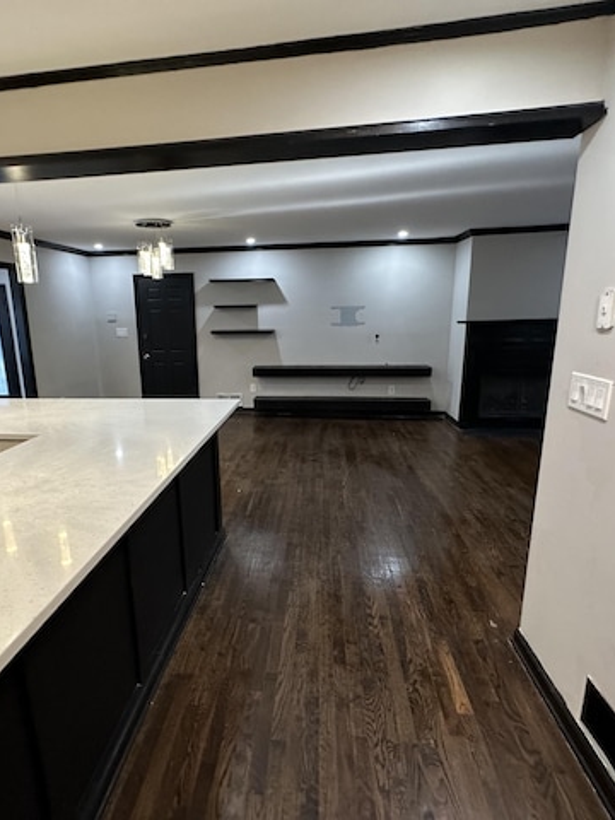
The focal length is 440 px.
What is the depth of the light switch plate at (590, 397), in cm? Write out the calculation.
Edges: (568, 392), (611, 401)
Real span ≈ 14.3 cm
Apparent span = √((611 - 568)² + (401 - 392)²) = 44 px
Distance = focal length × real span / apparent span = 440 × 14.3 / 44 = 143.0 cm
